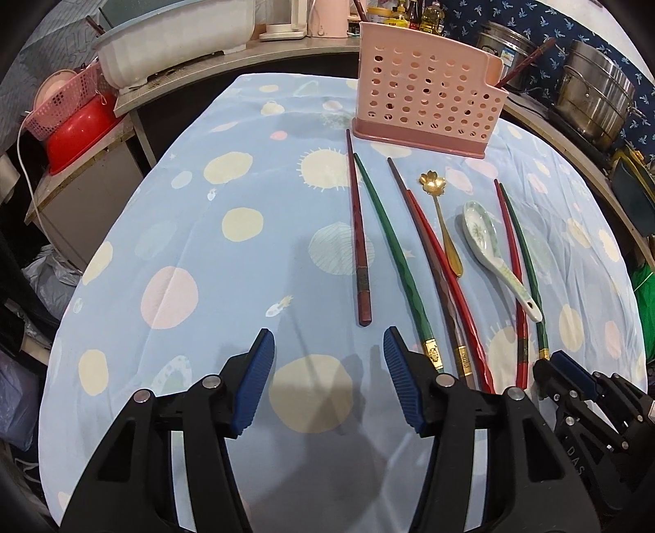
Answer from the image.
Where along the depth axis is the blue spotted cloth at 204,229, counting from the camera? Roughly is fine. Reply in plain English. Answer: It's 0.19 m away.
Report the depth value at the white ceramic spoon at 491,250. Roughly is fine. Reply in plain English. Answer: It's about 0.18 m away.
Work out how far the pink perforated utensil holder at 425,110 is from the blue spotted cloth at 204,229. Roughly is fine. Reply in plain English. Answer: ~0.26 m
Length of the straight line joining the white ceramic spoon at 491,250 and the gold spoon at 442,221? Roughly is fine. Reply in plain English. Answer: It's about 0.05 m.
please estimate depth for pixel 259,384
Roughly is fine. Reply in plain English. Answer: Estimated at 0.10 m.
